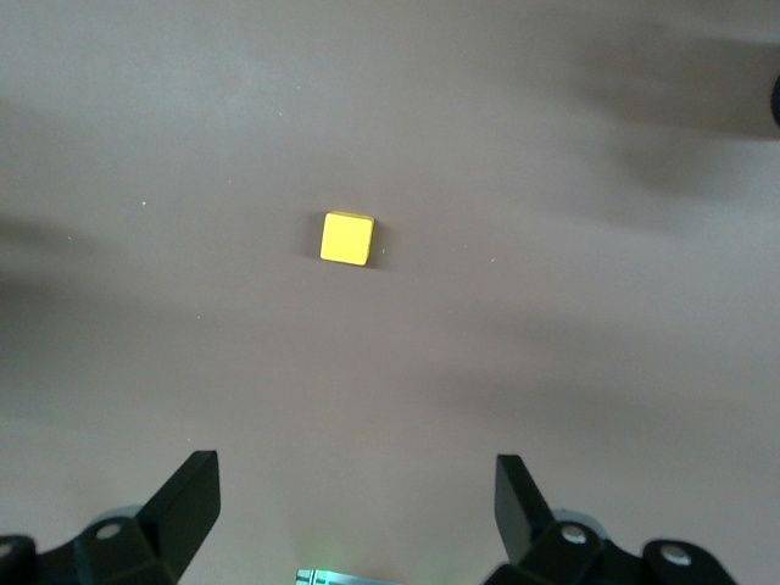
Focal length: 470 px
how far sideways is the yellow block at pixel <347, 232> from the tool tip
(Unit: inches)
1.3 inches left
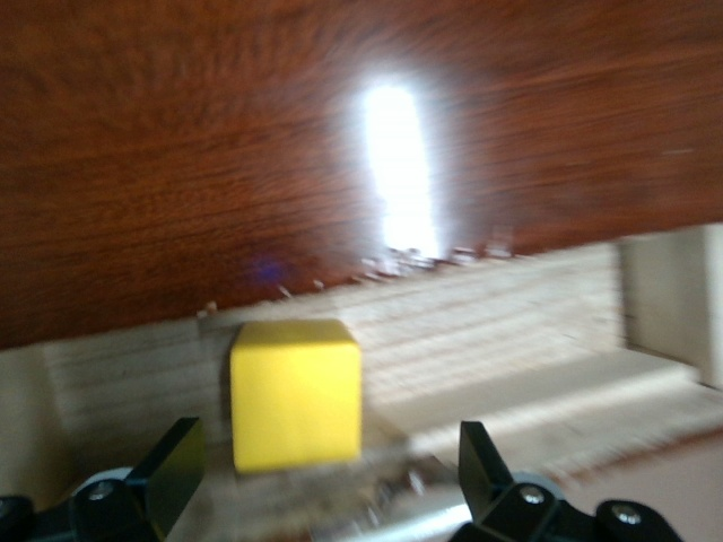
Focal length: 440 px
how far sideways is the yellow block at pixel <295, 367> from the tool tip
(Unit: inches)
0.6 inches left
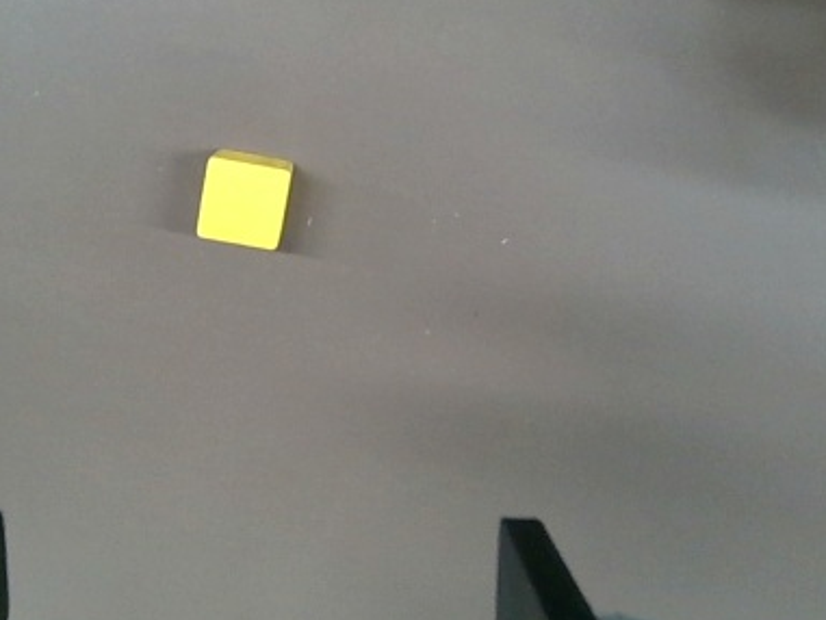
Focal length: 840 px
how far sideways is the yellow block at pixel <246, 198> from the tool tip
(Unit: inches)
1.1 inches left
